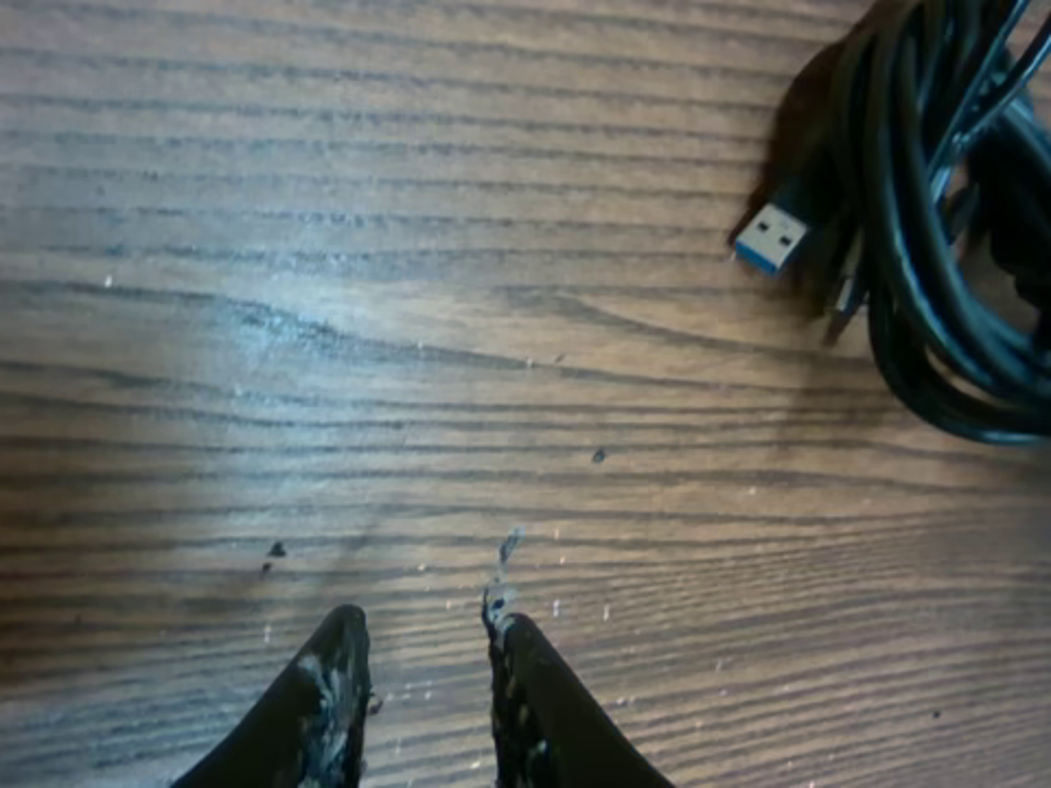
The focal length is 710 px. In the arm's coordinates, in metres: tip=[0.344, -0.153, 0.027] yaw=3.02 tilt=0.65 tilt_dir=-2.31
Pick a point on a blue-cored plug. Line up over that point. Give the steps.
Blue-cored plug: pixel (778, 235)
Going straight down, the gripper lands at: (351, 591)
Offset right in the picture ~ 0.098 m
Offset up in the picture ~ 0.077 m
Picture right, in the arm's axes = (cos(yaw), sin(yaw)) = (cos(3.02), sin(3.02)) = (-0.993, 0.121)
Picture up, in the arm's axes = (-sin(yaw), cos(yaw)) = (-0.121, -0.993)
Move = offset right * picture right + offset up * picture up = 0.098 * (-0.993, 0.121) + 0.077 * (-0.121, -0.993) = (-0.107, -0.065) m
Goal = tip + move = (0.344, -0.153) + (-0.107, -0.065) = (0.237, -0.218) m
Distance to move = sqrt((-0.107)**2 + (-0.065)**2) = 0.125 m
Lined up before the move (within 0.02 m)? 0.125 >= 0.02, so no
